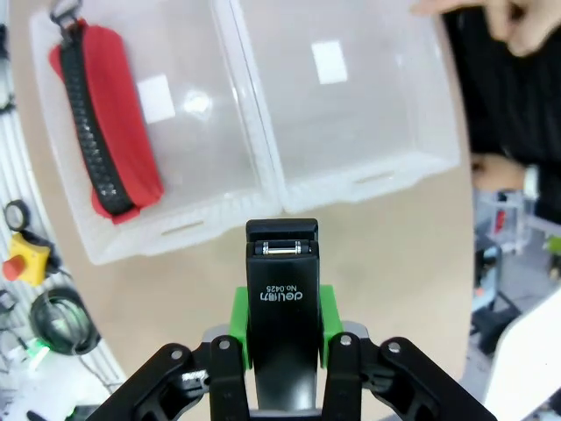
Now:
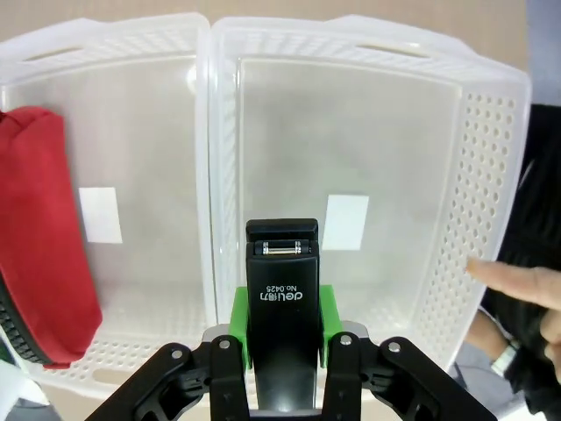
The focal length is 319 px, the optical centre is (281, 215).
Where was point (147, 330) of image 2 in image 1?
[203, 195]
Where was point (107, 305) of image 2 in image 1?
[166, 181]
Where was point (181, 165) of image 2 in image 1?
[209, 48]
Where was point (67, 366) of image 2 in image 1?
[138, 211]
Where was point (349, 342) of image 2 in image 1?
on the gripper
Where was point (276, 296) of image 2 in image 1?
moved
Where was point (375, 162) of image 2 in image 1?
[333, 20]
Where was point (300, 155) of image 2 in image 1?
[284, 25]
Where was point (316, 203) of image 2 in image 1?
[305, 53]
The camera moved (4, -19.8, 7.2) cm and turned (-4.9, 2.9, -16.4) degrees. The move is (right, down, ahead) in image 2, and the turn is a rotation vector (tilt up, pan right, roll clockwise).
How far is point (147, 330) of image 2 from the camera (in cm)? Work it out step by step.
Same point in image 1: (203, 195)
Lens distortion: too large to triangulate
Depth by eye ≈ 28.9 cm
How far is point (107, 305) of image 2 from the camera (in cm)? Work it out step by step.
Same point in image 1: (166, 181)
Lens distortion: too large to triangulate
Depth by eye ≈ 27.4 cm
